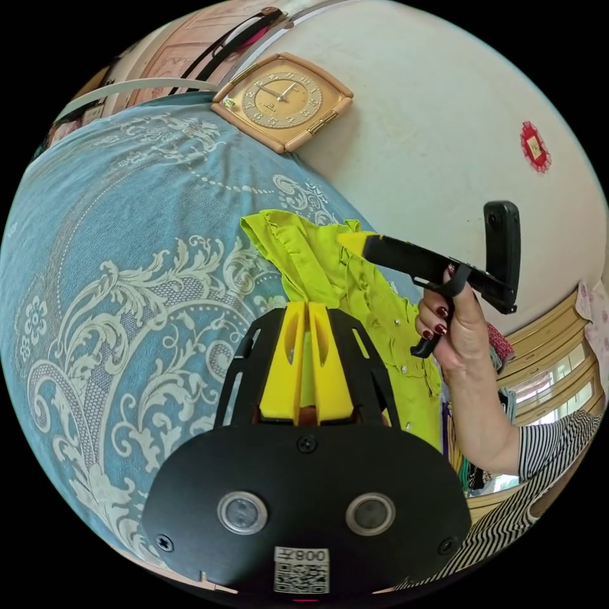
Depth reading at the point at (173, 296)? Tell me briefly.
16.2 cm or so.
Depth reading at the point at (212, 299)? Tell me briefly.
19.2 cm or so.
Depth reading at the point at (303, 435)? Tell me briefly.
4.9 cm or so.
